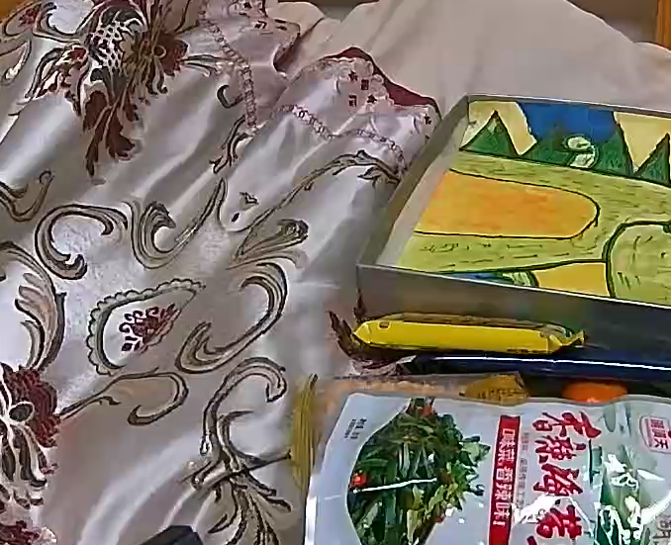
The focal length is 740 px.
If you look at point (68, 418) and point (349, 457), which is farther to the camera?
point (68, 418)

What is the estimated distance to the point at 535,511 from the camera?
244mm

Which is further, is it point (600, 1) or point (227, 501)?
point (600, 1)

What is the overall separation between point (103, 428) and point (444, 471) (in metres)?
0.153

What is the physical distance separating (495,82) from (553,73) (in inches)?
1.93

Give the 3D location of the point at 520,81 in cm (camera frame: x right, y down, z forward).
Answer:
(14.6, -15.9, 57.3)

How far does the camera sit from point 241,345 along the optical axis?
33.3cm

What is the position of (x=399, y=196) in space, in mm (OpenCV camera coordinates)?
(39, -47, 454)

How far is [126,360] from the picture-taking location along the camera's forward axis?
1.227ft

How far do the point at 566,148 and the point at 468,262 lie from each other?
0.161m

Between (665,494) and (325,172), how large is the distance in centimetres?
28.4

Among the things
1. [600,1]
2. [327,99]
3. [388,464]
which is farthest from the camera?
[600,1]

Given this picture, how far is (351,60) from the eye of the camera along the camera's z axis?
51.8 cm

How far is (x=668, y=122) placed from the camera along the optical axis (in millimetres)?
514

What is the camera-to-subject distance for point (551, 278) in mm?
412

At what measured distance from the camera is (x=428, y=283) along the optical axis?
0.378 meters

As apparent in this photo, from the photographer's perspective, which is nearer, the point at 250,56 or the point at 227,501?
the point at 227,501

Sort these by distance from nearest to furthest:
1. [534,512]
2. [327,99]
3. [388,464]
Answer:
[534,512] < [388,464] < [327,99]

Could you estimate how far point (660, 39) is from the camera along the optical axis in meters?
0.611

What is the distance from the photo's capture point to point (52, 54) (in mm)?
440

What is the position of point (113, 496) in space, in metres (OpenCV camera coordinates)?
(-0.093, 0.089, 0.283)

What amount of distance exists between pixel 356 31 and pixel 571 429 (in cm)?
42.5

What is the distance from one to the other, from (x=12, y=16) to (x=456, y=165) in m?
0.373
